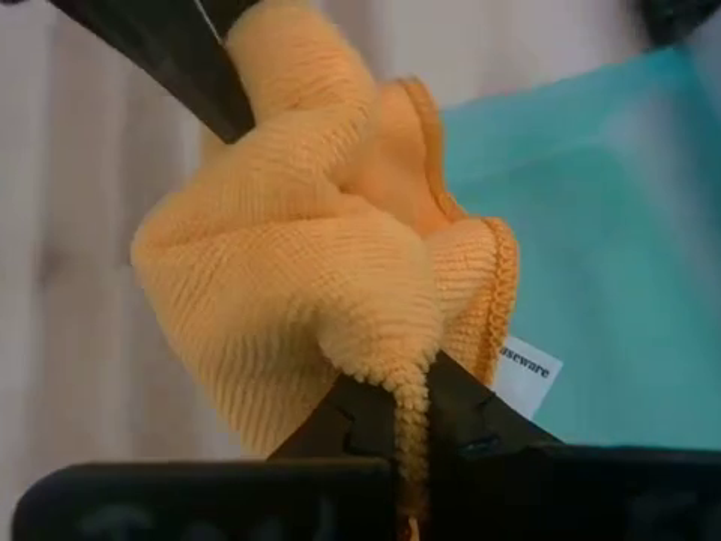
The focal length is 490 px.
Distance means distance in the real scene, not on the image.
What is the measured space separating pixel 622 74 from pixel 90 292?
0.357 meters

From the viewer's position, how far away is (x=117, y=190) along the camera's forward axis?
264 millimetres

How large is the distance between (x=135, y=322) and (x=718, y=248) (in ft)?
1.098

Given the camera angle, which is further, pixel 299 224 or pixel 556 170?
pixel 556 170

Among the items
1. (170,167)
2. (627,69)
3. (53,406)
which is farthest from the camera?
(627,69)

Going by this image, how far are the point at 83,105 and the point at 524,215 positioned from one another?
0.266 metres

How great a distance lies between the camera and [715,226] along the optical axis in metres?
0.304

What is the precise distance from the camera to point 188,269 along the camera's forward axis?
0.106 m

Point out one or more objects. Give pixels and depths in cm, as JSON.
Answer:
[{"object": "little white label", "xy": [526, 373], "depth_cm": 25.9}]

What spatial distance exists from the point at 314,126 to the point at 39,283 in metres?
0.212

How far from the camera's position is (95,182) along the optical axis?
0.264 m

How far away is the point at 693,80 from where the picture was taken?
338 millimetres

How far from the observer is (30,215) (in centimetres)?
25.3

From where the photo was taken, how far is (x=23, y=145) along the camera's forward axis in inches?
10.44

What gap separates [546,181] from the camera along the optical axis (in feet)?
0.982

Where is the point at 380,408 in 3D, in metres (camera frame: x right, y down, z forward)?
(0.003, 0.020, 0.073)

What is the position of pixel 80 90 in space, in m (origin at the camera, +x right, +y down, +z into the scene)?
(-0.166, -0.106, 0.280)

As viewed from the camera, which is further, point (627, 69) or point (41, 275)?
point (627, 69)
